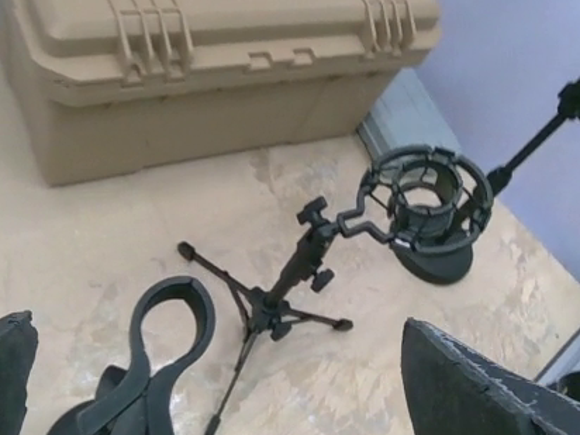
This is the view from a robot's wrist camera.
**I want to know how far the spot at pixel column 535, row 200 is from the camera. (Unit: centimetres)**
86.0cm

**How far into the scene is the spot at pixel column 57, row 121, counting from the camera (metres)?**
0.515m

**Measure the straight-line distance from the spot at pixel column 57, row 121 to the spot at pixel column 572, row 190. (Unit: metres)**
0.654m

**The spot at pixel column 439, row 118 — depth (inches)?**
33.0in

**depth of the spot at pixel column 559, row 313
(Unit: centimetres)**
77.7cm

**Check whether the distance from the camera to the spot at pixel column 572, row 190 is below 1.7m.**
Yes

